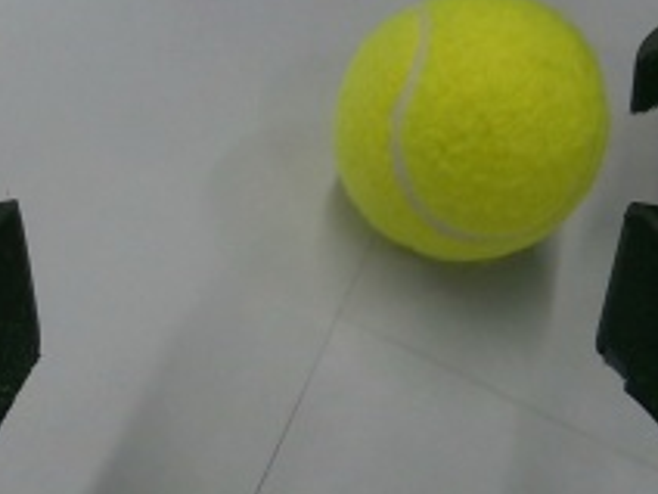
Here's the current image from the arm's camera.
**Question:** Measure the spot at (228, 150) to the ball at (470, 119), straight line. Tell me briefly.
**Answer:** Estimated: 8.0 cm.

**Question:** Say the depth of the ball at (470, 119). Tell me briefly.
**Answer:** 14.6 cm or so.

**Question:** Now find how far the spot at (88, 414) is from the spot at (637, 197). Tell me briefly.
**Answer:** Roughly 18.6 cm in a straight line.

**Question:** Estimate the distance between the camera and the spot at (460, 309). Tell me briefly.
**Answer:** About 18.6 cm from the camera.

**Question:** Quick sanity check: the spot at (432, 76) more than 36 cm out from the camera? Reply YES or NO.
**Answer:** NO

